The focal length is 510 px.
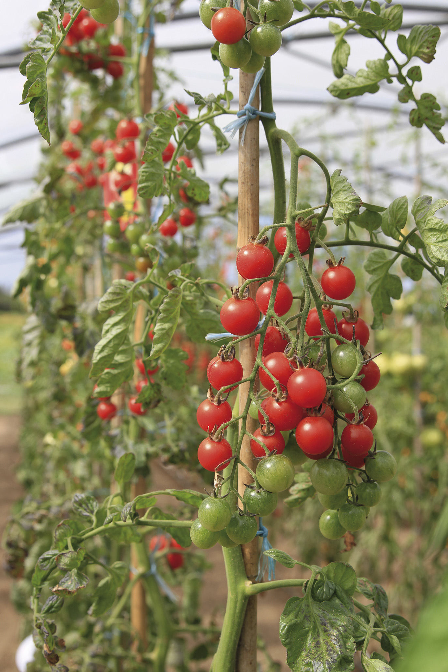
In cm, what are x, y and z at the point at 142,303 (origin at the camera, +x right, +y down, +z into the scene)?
(-14, -6, 89)

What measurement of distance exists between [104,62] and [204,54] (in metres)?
2.43

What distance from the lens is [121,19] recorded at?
144 centimetres

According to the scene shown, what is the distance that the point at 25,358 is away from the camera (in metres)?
1.18

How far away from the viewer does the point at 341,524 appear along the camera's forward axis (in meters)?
0.51

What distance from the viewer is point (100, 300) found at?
2.11ft

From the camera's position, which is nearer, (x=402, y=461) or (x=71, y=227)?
(x=71, y=227)

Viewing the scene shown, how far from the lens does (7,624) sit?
2.14 metres

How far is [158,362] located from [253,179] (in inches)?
11.6

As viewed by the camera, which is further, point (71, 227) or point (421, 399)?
point (421, 399)

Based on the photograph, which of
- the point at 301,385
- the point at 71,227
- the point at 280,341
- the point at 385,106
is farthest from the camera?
the point at 385,106

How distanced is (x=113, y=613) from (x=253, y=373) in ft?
2.81

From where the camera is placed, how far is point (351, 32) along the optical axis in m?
1.05

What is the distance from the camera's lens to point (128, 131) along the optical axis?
1.08 metres

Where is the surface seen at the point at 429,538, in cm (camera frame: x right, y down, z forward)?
(83, 81, 206)

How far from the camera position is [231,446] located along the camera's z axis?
20.2 inches

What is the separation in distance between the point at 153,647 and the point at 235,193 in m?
5.56

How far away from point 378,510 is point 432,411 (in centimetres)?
48

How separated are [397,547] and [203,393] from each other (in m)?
1.24

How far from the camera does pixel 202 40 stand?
328 centimetres

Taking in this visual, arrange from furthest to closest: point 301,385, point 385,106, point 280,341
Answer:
point 385,106
point 280,341
point 301,385

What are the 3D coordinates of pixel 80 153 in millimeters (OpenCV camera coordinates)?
(-465, -593, 1659)

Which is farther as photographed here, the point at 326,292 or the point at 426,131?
the point at 426,131
